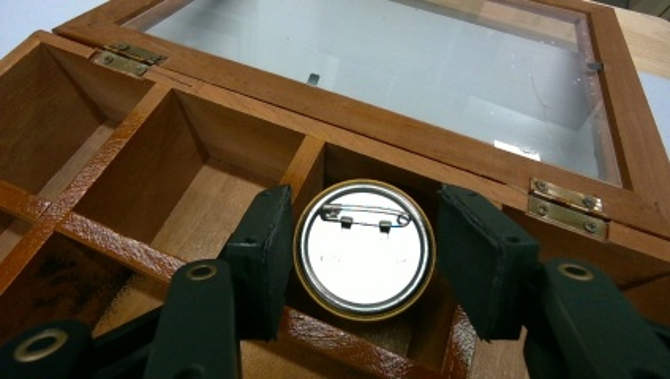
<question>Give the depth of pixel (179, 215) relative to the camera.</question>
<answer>Looks like 160 mm.</answer>
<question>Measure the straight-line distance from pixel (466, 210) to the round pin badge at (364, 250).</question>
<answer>About 28 mm apart.</answer>
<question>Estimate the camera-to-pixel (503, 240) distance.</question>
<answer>Roughly 66 mm from the viewpoint.</answer>
